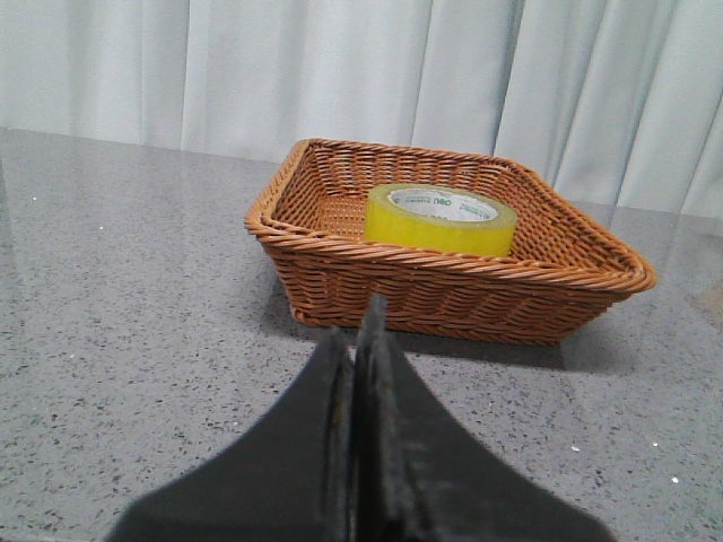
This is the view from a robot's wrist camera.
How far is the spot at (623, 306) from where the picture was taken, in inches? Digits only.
17.3

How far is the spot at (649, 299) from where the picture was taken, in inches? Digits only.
18.2

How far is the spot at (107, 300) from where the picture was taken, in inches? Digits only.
13.6

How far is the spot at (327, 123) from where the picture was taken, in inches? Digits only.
30.1

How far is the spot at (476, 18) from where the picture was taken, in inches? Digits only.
27.9

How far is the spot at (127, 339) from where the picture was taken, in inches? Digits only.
12.1

